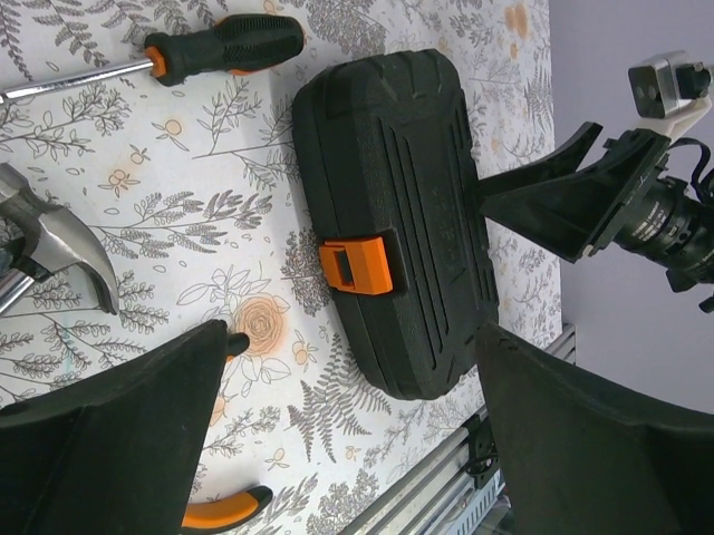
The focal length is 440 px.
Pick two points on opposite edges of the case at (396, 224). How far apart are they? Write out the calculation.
Real size ≈ 23.8 cm
Endpoints: (369, 58), (426, 398)
Apparent size = √((426 - 369)² + (398 - 58)²) = 345 px
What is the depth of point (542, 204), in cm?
32.6
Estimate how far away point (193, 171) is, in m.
0.243
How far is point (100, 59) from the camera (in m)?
0.206
